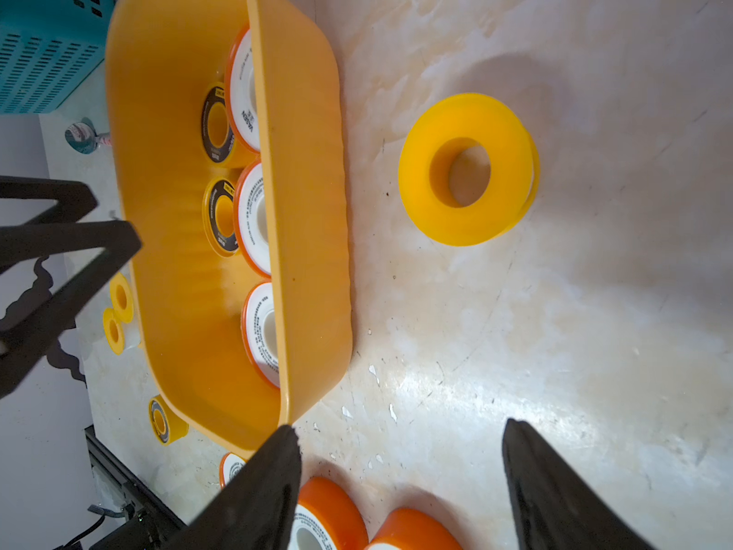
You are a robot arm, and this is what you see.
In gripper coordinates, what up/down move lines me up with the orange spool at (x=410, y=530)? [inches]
The up/down move of the end effector in its own frame that lines it up with the orange spool at (x=410, y=530) is 5.0 in down.
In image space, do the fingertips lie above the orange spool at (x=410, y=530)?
Yes.
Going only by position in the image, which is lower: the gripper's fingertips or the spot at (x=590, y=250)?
The gripper's fingertips are lower in the image.
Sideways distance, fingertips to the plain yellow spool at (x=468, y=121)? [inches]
Maybe 1.0 in right.
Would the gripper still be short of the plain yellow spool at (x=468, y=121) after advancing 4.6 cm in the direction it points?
yes
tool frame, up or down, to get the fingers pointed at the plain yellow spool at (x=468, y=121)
In the tool frame, the vertical direction toward the plain yellow spool at (x=468, y=121) is up.
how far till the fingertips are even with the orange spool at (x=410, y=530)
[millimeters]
Estimated 38 mm.
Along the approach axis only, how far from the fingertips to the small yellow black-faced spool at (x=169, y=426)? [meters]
Around 0.170 m forward.
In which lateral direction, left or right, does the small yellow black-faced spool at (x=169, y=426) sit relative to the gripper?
Left, that's it.
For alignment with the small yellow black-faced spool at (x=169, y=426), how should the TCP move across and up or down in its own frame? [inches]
It's 10.4 in left and 8.5 in down in the gripper's frame.
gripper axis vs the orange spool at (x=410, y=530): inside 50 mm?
no
